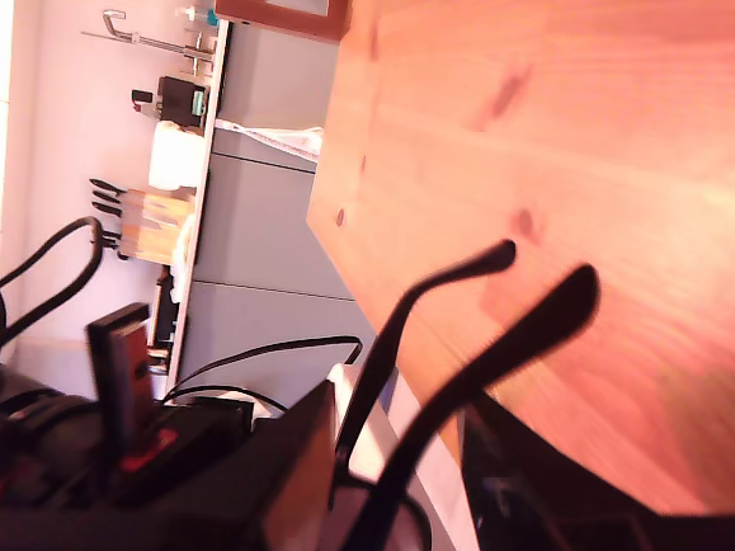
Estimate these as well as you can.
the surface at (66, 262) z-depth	7 feet
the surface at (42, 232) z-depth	7 feet
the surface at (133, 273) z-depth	8 feet
